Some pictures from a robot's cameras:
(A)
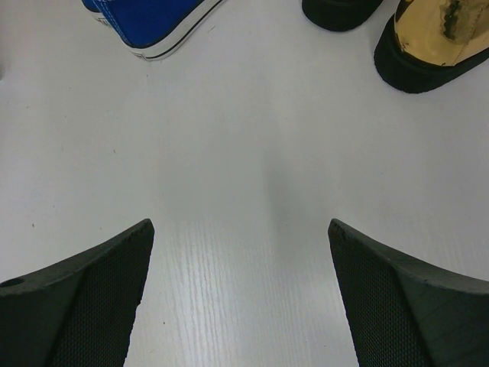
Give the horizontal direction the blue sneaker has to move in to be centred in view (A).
right

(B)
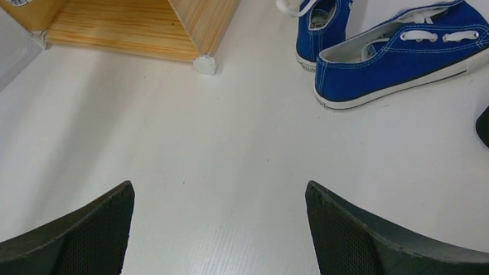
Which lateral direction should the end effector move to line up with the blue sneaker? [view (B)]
right

